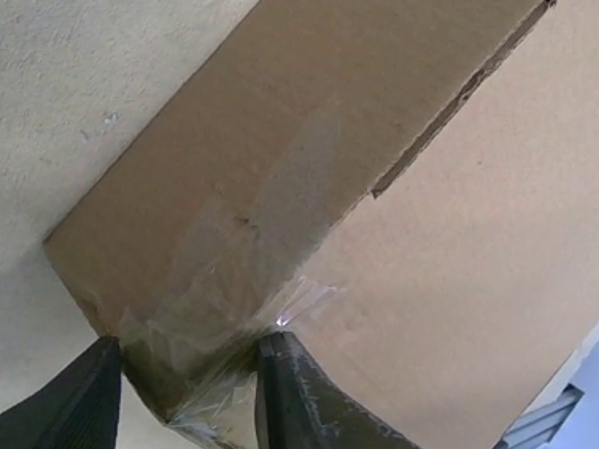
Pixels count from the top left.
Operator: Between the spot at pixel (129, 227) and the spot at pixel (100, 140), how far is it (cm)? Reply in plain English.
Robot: The vector from the spot at pixel (100, 140) to the spot at pixel (129, 227) has a length of 2.3 centimeters.
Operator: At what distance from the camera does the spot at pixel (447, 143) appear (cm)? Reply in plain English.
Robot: The image puts the spot at pixel (447, 143) at a depth of 16.3 centimeters.
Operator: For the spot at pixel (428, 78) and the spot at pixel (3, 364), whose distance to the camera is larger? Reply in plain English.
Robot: For the spot at pixel (428, 78) versus the spot at pixel (3, 364), the deeper object is the spot at pixel (3, 364).
